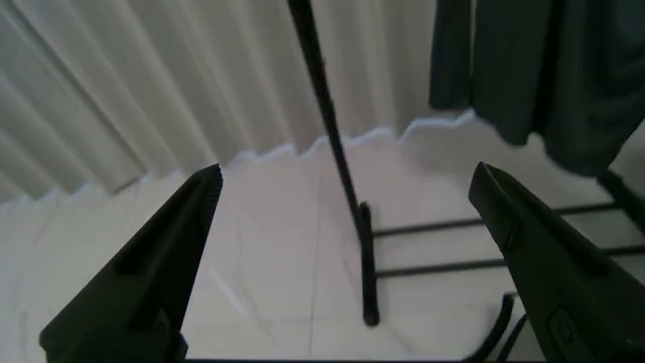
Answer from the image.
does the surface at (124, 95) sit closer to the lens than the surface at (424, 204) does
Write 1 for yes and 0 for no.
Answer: 0
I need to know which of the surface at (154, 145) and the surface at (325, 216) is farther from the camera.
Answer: surface at (154, 145)
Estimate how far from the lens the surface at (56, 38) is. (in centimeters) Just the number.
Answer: 113.1
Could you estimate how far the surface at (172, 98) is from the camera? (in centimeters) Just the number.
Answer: 128.5
